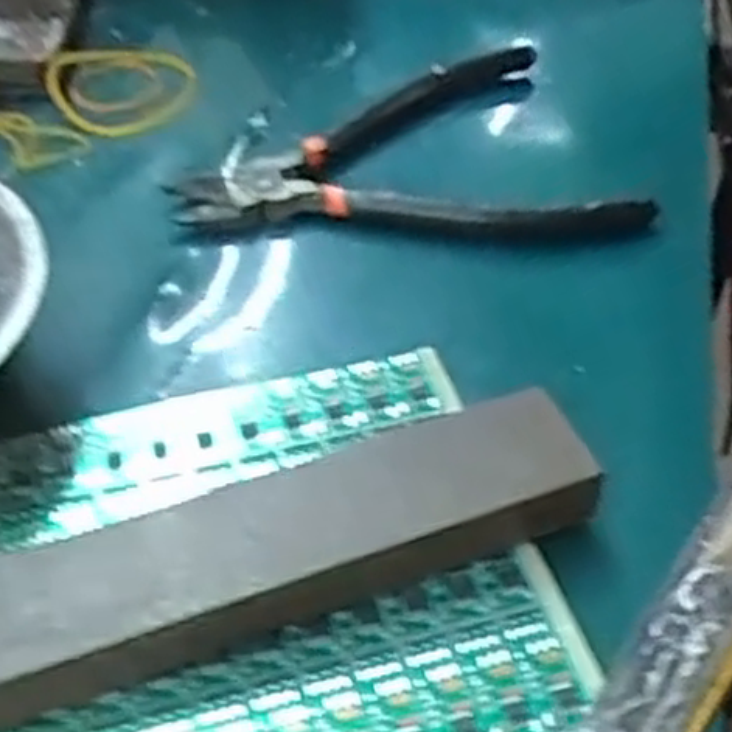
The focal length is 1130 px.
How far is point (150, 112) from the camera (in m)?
0.41
